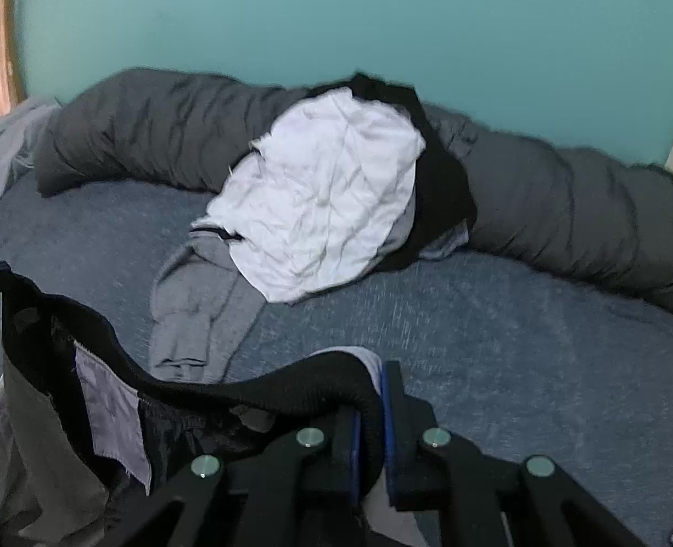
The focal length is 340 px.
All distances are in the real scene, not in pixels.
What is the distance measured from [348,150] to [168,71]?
0.619 m

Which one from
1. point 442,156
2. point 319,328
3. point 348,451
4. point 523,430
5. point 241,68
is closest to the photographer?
point 348,451

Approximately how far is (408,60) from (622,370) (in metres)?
0.770

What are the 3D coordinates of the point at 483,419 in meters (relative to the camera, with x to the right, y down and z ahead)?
(0.171, 0.173, 0.346)

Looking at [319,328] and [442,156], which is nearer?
[319,328]

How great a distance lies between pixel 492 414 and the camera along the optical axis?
350mm

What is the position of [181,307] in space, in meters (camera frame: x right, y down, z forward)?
(-0.214, 0.044, 0.430)

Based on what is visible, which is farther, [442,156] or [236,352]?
[442,156]

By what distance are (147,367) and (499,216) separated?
1.877ft

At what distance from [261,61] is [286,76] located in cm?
8.4

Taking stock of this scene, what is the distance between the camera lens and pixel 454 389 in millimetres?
376

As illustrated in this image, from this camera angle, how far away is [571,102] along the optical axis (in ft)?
1.904

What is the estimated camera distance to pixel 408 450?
71 millimetres

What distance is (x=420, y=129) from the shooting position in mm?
522

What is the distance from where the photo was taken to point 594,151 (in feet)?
1.791

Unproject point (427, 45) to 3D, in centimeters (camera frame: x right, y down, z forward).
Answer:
(19.2, -52.4, 62.2)

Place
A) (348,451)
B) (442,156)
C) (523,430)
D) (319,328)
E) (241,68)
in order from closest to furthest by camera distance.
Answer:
1. (348,451)
2. (523,430)
3. (319,328)
4. (442,156)
5. (241,68)

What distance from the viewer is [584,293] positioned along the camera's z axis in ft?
1.629

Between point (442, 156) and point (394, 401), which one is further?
point (442, 156)

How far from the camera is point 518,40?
0.542 metres

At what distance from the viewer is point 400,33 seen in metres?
0.621

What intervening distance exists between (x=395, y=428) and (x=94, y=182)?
2.915 ft

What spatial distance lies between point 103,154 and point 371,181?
0.600m
